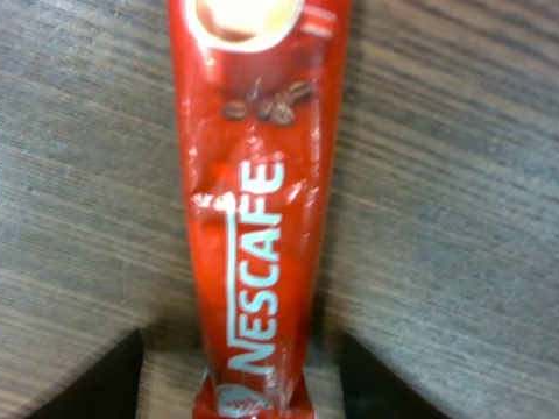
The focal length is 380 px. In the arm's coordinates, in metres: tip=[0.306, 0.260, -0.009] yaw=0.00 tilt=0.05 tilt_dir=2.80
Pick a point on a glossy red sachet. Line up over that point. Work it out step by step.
Glossy red sachet: at (259, 48)
Spot straight below the gripper: (240, 347)
Error right in the picture ≈ 0.004 m
Error up in the picture ≈ 0.070 m
Picture right, in the arm's axes = (cos(yaw), sin(yaw)) = (cos(0.00), sin(0.00)) = (1.000, 0.000)
Picture up, in the arm's axes = (-sin(yaw), cos(yaw)) = (0.000, 1.000)
Move = error right × picture right + error up × picture up = 0.004 × (1.000, 0.000) + 0.070 × (0.000, 1.000) = (0.004, 0.070) m
Target = tip + move = (0.306, 0.260) + (0.004, 0.070) = (0.310, 0.330) m
Length of the move = √(0.004² + 0.070²) = 0.070 m
Lined up already (within 0.02 m)? 0.070 ≥ 0.02, so no
